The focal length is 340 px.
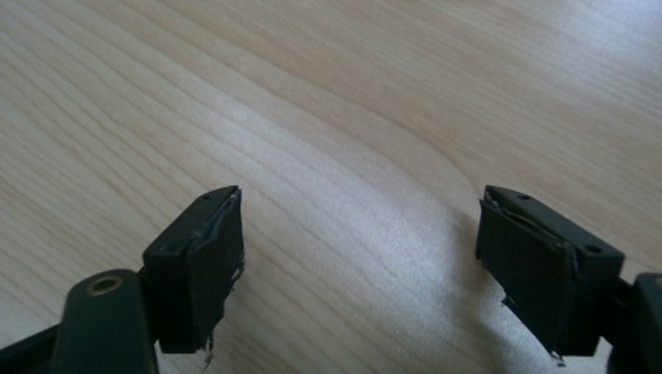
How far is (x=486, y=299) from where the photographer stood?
0.102 m

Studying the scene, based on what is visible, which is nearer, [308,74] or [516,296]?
[516,296]

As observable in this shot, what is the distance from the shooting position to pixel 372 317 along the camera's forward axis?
0.336 ft

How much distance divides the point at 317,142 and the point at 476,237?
0.209ft

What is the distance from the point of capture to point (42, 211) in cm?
12.3

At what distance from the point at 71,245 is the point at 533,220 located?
0.142 m

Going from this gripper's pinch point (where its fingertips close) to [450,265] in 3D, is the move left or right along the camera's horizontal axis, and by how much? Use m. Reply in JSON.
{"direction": "right", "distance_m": 0.029}

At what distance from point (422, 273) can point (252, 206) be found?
61 millimetres

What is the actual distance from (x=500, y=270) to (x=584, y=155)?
67mm

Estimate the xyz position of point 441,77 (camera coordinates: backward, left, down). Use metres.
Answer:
(-0.133, -0.043, -0.043)

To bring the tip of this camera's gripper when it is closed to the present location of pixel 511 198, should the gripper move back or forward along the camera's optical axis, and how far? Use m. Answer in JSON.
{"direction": "back", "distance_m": 0.032}

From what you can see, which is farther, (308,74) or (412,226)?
(308,74)

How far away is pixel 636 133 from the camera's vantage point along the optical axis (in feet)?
0.390

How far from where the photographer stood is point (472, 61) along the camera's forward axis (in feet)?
0.442

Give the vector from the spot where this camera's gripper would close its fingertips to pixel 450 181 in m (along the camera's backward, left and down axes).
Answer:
(-0.004, -0.032, -0.008)

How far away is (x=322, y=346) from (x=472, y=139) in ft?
0.284

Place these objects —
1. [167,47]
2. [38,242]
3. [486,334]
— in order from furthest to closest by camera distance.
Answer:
[167,47] > [38,242] > [486,334]

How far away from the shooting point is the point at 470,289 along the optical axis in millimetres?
103

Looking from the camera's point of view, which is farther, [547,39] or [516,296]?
[547,39]

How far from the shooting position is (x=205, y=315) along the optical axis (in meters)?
0.068

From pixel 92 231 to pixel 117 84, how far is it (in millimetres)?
64

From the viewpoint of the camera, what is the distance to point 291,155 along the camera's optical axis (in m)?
0.125

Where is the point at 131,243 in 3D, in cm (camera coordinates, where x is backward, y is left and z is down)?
(-11.6, 6.8, 2.0)

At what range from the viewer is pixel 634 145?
0.117 meters

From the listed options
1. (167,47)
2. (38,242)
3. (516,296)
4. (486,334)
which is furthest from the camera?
(167,47)

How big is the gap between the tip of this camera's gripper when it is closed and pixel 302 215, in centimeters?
1.9

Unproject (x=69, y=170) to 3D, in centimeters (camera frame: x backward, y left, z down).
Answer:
(-12.9, 10.0, -0.6)
